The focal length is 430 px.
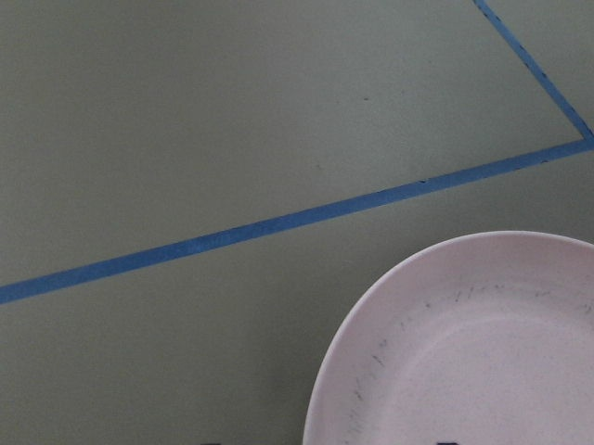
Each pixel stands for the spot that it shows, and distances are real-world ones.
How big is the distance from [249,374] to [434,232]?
0.420 ft

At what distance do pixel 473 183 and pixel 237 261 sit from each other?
0.500 feet

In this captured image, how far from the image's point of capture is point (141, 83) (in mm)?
281

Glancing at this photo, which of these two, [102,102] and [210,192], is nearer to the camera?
[210,192]

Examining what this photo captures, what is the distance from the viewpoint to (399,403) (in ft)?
0.654

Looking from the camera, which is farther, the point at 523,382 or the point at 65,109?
the point at 65,109

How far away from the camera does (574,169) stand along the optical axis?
27.9 centimetres

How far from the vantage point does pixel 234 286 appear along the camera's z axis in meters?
0.220

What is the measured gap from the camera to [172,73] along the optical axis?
0.288 m

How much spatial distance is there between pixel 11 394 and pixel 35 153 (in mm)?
133

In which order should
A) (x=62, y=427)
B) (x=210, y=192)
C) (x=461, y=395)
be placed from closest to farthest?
1. (x=62, y=427)
2. (x=461, y=395)
3. (x=210, y=192)

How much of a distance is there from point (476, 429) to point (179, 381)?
0.451 feet

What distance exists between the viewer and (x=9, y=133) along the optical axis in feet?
0.833

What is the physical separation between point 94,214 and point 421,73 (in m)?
0.237

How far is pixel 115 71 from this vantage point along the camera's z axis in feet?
0.933

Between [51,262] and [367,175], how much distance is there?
17.9cm

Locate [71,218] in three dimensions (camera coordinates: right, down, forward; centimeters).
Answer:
(-12.1, -0.4, 23.1)

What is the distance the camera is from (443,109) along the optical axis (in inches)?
11.58

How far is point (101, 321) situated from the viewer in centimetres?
20.6

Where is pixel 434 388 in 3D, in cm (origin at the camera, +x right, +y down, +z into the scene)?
(6.5, 7.8, 20.4)

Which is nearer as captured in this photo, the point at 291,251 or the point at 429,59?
the point at 291,251

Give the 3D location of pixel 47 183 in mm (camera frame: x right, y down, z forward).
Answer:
(-139, -23, 240)

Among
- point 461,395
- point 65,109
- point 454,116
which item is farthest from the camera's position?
point 454,116
